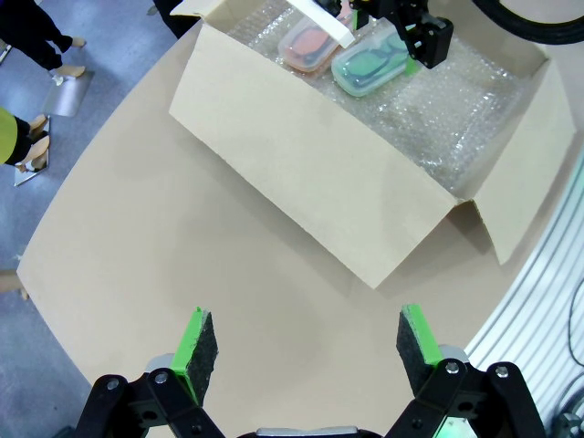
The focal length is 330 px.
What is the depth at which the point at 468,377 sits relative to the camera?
3.45 inches

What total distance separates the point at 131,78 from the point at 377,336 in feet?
5.853

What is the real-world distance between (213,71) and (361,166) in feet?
0.673

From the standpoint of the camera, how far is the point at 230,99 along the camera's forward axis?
13.99 inches

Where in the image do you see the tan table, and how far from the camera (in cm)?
(183,275), 40.8 cm

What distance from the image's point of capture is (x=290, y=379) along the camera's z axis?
37.7 cm

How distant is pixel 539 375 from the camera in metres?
0.332

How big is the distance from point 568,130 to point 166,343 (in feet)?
2.010

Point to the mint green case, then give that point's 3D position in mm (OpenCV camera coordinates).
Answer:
(370,64), at (101, -205, 384)

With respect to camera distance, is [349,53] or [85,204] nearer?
[349,53]

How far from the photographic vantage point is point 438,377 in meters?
0.086

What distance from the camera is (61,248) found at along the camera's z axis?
43.7 centimetres

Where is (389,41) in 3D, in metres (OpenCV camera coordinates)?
(0.131, -0.245, 0.385)

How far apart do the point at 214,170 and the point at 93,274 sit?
0.240 meters

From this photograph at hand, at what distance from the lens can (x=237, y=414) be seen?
37.7 cm

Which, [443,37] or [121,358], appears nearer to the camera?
[443,37]

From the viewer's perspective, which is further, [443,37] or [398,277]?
[398,277]

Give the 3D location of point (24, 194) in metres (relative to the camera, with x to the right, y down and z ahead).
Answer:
(-1.621, -0.177, 1.532)

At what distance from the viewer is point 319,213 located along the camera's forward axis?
349mm
